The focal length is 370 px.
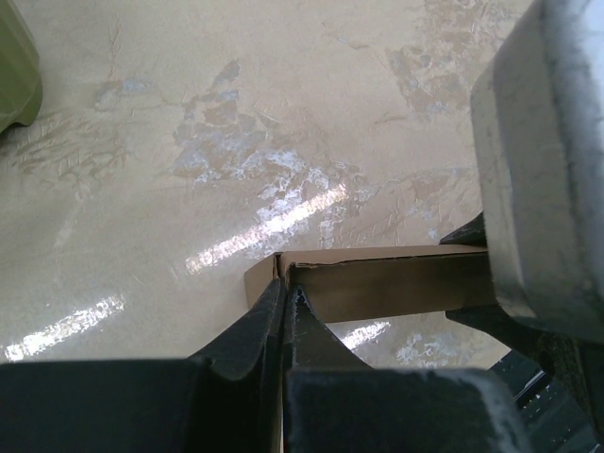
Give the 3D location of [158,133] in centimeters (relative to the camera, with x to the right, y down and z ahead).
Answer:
(-11.8, -7.5, 28.7)

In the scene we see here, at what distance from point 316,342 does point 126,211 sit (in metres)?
0.23

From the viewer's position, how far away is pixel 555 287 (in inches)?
1.53

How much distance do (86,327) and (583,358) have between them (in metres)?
0.27

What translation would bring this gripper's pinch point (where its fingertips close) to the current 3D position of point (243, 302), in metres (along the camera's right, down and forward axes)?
(-0.040, 0.030, 0.126)

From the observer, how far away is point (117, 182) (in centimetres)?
27.1

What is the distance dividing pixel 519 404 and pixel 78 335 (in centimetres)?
34.9

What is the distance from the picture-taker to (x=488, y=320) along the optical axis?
6.03 inches

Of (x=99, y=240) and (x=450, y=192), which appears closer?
(x=99, y=240)

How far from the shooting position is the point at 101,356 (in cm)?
24.4

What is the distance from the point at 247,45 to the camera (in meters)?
0.32

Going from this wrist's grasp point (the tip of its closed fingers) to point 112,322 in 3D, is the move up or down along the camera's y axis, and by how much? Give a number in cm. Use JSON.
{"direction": "down", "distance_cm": 3.9}

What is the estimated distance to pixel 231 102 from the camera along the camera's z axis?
0.31m

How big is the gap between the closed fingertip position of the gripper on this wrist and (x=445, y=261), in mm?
72

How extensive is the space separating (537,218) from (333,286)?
116 millimetres

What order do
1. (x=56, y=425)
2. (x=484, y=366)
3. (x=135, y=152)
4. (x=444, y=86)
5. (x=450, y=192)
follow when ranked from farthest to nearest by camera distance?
(x=444, y=86) > (x=450, y=192) > (x=484, y=366) > (x=135, y=152) > (x=56, y=425)

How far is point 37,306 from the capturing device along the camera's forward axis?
0.24 metres

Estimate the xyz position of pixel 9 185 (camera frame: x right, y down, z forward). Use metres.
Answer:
(-0.208, -0.031, 0.254)

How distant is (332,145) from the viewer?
32.2 centimetres

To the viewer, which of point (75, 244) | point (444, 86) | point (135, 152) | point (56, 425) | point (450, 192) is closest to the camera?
point (56, 425)

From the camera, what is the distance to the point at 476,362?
309 mm

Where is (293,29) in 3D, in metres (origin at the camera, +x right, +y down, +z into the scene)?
(-0.013, -0.186, 0.339)

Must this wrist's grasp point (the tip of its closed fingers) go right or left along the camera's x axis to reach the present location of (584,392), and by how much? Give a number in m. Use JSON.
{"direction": "right", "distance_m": 0.078}

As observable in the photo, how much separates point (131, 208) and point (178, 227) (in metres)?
0.04

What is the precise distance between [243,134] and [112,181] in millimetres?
106

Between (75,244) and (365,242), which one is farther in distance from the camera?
(365,242)

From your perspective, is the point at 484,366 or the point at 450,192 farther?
the point at 450,192
